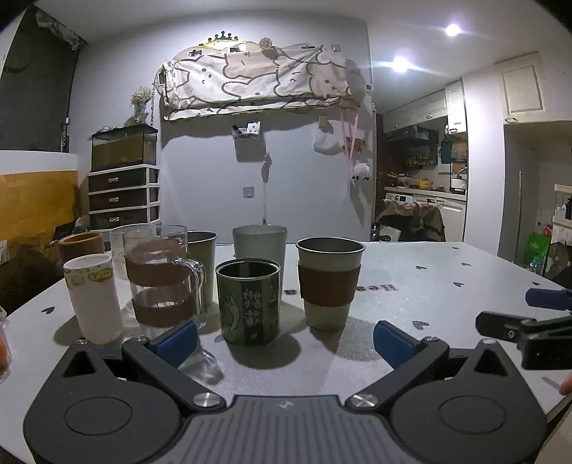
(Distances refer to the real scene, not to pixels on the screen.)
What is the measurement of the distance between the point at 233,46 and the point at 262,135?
559mm

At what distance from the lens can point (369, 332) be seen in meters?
0.321

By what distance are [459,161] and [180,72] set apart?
241.8cm

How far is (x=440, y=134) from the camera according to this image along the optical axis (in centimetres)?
254.0

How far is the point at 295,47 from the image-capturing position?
42.84 inches

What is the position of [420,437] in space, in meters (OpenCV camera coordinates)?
(0.030, 0.040, 0.045)

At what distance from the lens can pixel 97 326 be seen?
25.3 cm

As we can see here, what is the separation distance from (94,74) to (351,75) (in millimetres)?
1505

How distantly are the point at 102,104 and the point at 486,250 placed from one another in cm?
274.4

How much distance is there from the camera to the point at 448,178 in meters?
2.498

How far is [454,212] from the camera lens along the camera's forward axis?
1.977 metres

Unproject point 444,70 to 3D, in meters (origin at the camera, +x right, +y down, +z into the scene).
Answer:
(1.316, -1.580, 1.490)

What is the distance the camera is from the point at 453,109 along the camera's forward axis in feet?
5.708

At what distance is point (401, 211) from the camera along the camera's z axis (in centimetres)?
136.3

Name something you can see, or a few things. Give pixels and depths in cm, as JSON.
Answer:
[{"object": "brown pot", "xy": [81, 244], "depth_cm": 28.0}, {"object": "steel cup", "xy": [200, 250], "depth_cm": 34.2}, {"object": "white tumbler", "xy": [93, 298], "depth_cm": 24.3}, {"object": "grey cup", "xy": [259, 243], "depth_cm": 35.1}, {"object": "white table", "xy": [428, 286], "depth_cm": 46.1}, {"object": "green printed tin cup", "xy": [248, 301], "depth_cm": 28.0}]

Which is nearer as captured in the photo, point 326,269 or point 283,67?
point 326,269

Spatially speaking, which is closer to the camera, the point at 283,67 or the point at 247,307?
the point at 247,307

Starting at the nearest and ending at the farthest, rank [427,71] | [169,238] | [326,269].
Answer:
[169,238] < [326,269] < [427,71]
